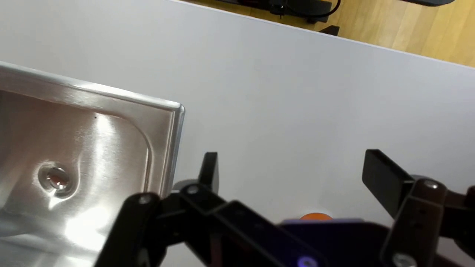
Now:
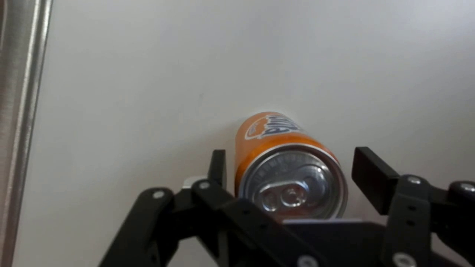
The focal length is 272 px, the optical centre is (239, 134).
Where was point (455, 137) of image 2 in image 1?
hidden
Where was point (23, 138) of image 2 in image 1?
hidden
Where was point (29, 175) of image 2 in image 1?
hidden
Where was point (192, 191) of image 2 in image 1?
on the gripper
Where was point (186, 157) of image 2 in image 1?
hidden
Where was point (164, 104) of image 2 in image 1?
hidden
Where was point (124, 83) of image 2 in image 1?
hidden
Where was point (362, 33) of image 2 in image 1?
hidden
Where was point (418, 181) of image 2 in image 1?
on the gripper
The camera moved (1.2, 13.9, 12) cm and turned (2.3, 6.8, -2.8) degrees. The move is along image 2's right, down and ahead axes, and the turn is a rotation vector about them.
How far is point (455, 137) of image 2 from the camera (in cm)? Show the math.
Match in image 1: hidden, so can't triangulate
Depth ~ 24.5 cm
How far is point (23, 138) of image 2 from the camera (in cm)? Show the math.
Match in image 1: hidden, so can't triangulate
Depth ~ 22.4 cm
